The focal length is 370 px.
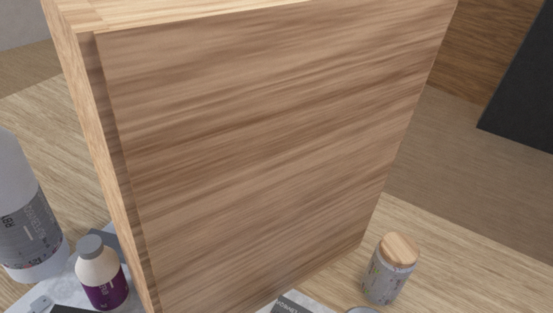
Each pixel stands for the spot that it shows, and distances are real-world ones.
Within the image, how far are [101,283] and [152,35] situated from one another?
0.391m

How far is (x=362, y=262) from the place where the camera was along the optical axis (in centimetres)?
64.3

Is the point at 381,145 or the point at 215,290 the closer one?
the point at 215,290

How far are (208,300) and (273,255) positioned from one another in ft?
0.319

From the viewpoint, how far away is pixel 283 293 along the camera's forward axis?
58.2cm

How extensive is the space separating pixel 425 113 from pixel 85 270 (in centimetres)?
264.7

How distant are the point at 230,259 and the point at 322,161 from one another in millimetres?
154

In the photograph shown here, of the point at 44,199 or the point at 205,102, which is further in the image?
the point at 44,199

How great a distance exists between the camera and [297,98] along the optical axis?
321 mm

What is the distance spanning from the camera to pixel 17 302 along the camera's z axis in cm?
53.8

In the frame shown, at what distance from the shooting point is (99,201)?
2.272 ft

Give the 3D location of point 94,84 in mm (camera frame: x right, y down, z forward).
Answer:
(-106, -42, 214)

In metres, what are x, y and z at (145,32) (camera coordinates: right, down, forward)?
(-0.075, -0.071, 0.209)

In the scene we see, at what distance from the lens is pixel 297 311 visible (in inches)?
21.06

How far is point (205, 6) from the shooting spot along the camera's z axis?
238 mm

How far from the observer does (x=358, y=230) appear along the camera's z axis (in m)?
0.611

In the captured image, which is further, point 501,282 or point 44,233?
point 501,282
